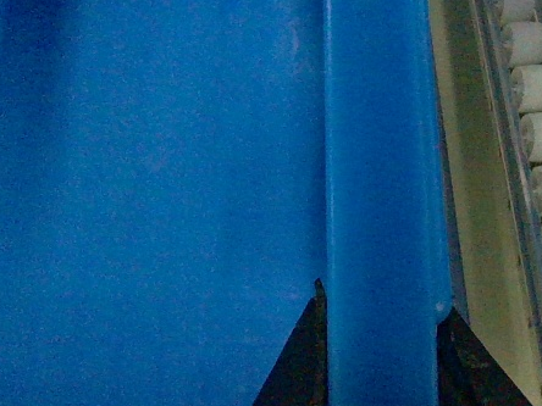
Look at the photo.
Operator: What's the range from the camera to the spot at (289, 49) in cm? Leave out the unit.
Robot: 26.5
Operator: Based on this photo, what's the distance between the spot at (120, 188) and the spot at (270, 7) in cm? Leave out the unit.
Robot: 12.7
Operator: From the camera, how far is the spot at (164, 329) in cm? Leave out the unit.
Robot: 22.5
Operator: Depth to the spot at (128, 143), please. (Unit: cm) Leave out the unit.
Robot: 25.5
Operator: What depth does the camera see the spot at (15, 16) at in cm? Leave out the unit.
Robot: 29.6
